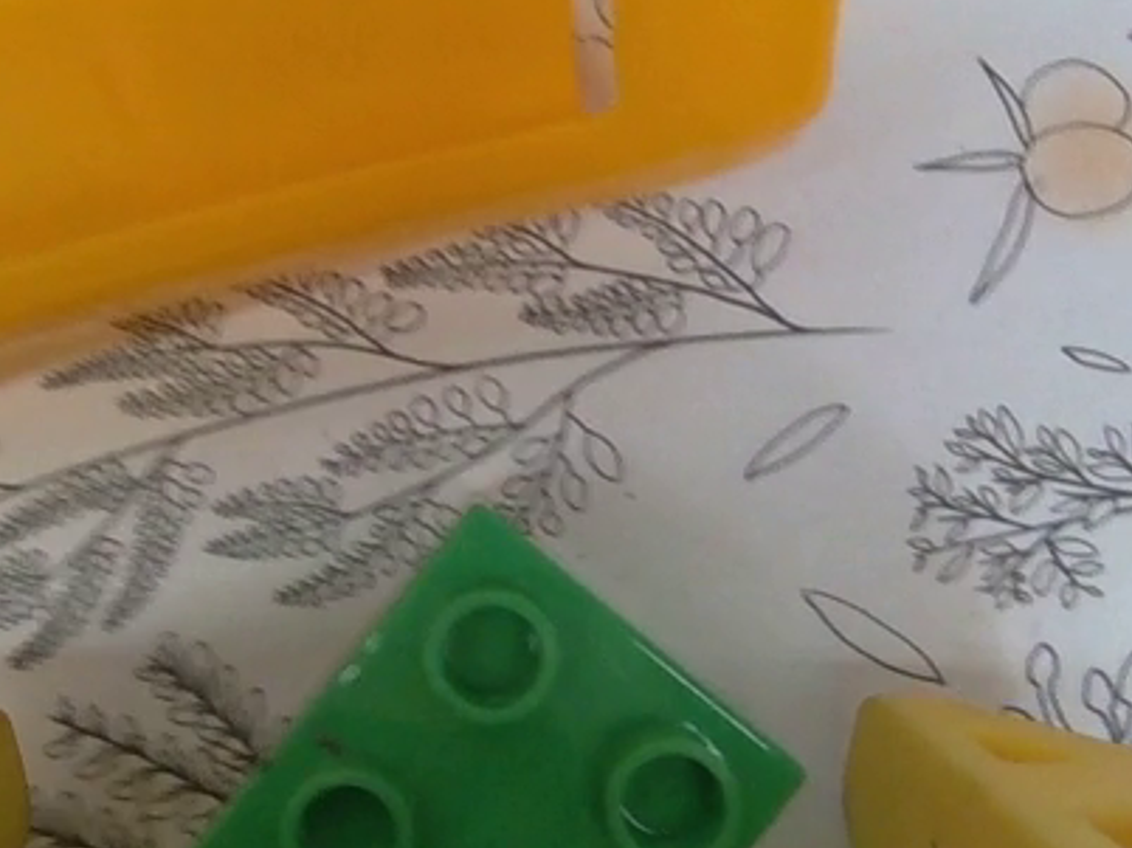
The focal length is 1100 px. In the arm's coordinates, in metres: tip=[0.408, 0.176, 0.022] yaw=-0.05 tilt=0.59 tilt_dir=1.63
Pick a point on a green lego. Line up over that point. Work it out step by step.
Green lego: at (494, 824)
Going straight down, the gripper lands at: (439, 756)
Gap right in the picture ≈ 0.005 m
Gap up in the picture ≈ -0.002 m
Picture right, in the arm's axes = (cos(yaw), sin(yaw)) = (cos(-0.05), sin(-0.05)) = (0.999, -0.050)
Picture up, in the arm's axes = (-sin(yaw), cos(yaw)) = (0.050, 0.999)
Move = gap right × picture right + gap up × picture up = 0.005 × (0.999, -0.050) + (-0.002) × (0.050, 0.999) = (0.005, -0.002) m
Target = tip + move = (0.408, 0.176) + (0.005, -0.002) = (0.413, 0.174) m
Length of the move = √(0.005² + (-0.002)²) = 0.005 m
Lined up already (within 0.02 m)? 0.005 < 0.02, so yes
